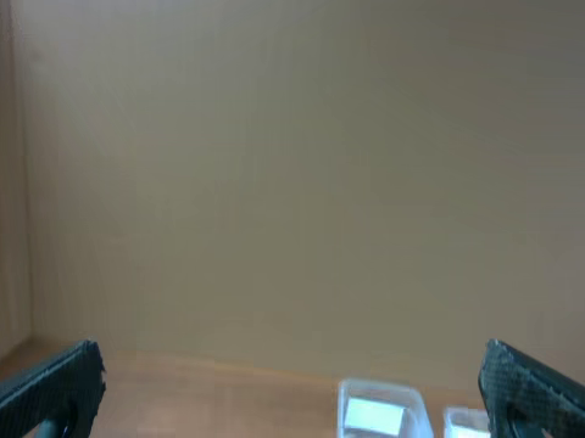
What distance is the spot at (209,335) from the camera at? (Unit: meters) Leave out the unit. 0.789
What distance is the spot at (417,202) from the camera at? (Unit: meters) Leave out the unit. 0.685
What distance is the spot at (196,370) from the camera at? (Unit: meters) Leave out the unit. 0.787
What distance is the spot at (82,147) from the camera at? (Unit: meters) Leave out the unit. 0.700
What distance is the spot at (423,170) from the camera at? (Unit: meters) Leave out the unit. 0.669
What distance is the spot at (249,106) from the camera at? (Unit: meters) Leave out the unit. 0.660
